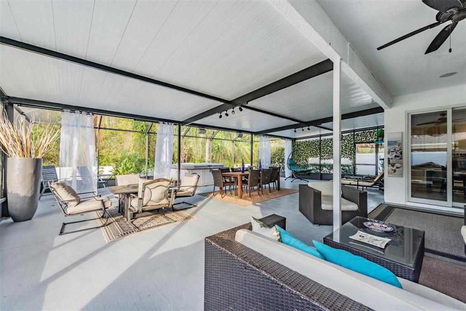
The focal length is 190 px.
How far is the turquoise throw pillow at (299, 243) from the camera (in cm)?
106.5
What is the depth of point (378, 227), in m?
2.051
